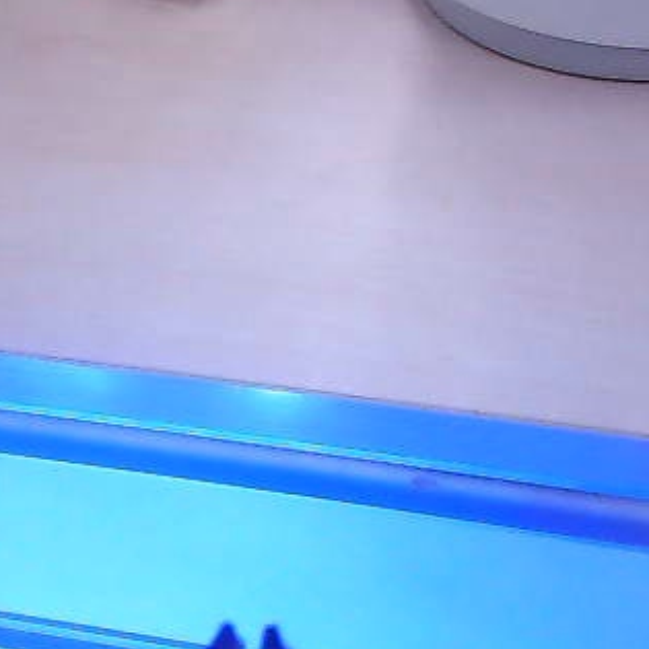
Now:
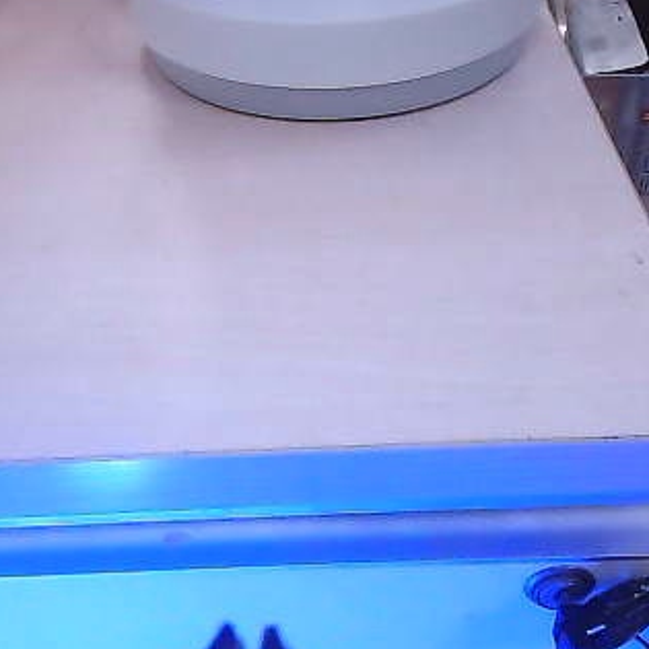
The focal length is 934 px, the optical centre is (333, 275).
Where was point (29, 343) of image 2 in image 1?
[315, 273]
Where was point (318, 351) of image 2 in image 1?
[606, 328]
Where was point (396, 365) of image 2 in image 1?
out of view
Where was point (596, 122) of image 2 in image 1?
out of view
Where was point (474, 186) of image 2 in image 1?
out of view
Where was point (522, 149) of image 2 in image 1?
out of view
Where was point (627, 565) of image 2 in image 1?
out of view
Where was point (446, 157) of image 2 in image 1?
out of view
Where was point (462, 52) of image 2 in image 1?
out of view
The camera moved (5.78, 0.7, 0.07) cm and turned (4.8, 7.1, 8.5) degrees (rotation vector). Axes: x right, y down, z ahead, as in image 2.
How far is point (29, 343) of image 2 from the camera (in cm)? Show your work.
Match in image 1: (315, 273)
Lens distortion: small
With the camera's turn undone = (315, 273) rotated by (-4.8, -7.1, -8.5) degrees = (204, 363)
Disparity in x = 204 - 29 = 175 px
Pixels from centre = 204 - 333 = -129 px
Depth = (focal length * move right - pixels from centre * move ahead) / disparity = (934 * 5.78 - (-129) * 0.07) / 175 = (5398.52 - (-9.03)) / 175 = 5407.55 / 175 = 30.9 cm
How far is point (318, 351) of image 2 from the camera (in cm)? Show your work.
Match in image 1: (606, 328)
Lens distortion: small
With the camera's turn undone = (606, 328) rotated by (-4.8, -7.1, -8.5) degrees = (496, 372)
Disparity in x = 496 - 318 = 178 px
Pixels from centre = 496 - 333 = 163 px
Depth = (focal length * move right - pixels from centre * move ahead) / disparity = (934 * 5.78 - 163 * 0.07) / 178 = (5398.52 - 11.41) / 178 = 5387.11 / 178 = 30.3 cm
